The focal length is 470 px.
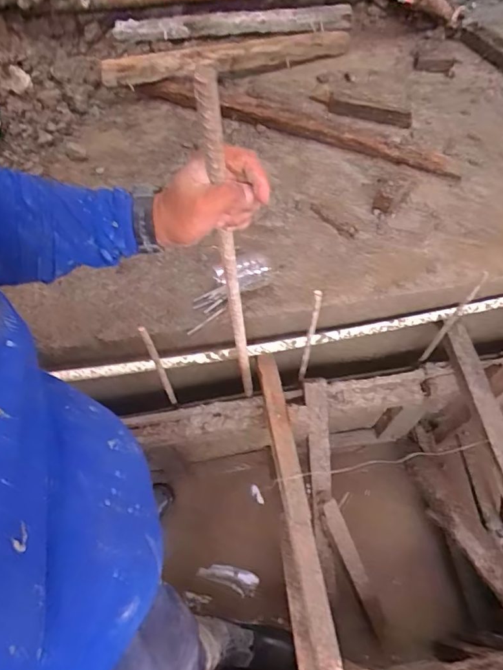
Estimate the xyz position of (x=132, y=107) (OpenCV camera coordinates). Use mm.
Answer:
(-286, -549, 1167)

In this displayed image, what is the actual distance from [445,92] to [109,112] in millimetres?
870

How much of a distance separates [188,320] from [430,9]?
105.3cm

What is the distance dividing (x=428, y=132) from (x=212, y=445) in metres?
0.987

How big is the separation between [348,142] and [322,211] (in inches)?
7.48

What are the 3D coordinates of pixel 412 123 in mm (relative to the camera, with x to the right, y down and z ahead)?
(413, -541, 1213)

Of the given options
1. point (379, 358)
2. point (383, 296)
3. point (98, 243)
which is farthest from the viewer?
point (379, 358)

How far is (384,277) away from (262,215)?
0.312 metres

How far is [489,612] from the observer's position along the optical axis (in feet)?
3.898

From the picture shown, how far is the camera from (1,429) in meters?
0.246

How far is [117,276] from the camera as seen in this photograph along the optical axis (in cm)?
101.6

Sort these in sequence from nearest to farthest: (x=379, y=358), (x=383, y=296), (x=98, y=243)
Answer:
(x=98, y=243) → (x=383, y=296) → (x=379, y=358)

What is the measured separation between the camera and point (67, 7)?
44.77 inches

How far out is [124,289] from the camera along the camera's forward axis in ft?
3.296

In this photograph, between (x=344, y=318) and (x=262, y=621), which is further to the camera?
(x=262, y=621)

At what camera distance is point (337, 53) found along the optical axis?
4.104 feet

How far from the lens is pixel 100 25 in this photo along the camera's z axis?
1.175 m

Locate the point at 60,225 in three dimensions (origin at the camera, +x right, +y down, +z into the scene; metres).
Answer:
(-0.183, -0.105, 0.461)

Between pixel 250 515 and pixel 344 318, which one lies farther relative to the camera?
pixel 250 515

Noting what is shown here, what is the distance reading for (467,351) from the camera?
108.1 cm

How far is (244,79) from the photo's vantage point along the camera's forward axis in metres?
1.236

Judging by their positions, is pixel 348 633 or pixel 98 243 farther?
pixel 348 633

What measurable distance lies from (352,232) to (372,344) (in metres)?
0.281
